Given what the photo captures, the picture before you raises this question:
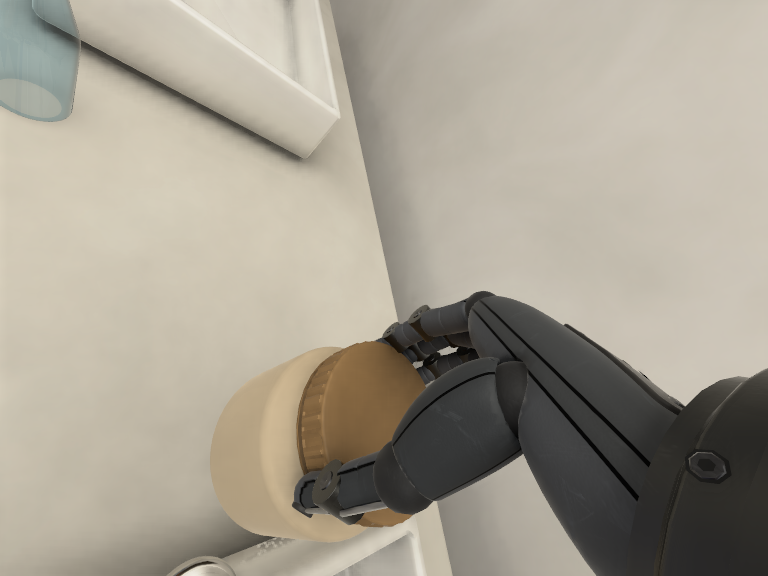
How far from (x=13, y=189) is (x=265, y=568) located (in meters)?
0.348

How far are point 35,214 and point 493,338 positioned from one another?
369 mm

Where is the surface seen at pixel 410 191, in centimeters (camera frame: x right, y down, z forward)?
(6.2, -22.6, 73.2)

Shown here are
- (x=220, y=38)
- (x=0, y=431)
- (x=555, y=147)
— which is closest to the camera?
(x=0, y=431)

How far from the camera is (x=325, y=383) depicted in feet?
0.419

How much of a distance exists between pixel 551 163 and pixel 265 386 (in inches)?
21.69

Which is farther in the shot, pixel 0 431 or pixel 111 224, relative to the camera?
pixel 111 224

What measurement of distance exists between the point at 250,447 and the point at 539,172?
56.7cm

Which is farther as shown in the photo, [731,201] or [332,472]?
[731,201]

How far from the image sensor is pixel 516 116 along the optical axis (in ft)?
1.881

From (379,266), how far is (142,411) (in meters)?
0.395

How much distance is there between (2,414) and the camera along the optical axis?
0.204 m

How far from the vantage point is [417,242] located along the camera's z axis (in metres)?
0.688

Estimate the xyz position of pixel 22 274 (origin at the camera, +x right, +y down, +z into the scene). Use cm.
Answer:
(-27.5, -1.0, 23.8)

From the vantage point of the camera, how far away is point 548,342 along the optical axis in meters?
0.077

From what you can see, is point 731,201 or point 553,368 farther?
point 731,201

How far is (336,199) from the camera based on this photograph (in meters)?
0.566

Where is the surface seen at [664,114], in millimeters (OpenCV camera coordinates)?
(375, -232, 419)

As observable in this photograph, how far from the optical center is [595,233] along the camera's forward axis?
0.450 m

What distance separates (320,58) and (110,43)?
0.301 meters

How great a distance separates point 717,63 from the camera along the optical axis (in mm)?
390

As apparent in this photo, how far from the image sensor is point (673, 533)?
0.119 feet

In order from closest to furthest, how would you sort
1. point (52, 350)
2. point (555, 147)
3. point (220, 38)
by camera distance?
point (52, 350) < point (220, 38) < point (555, 147)
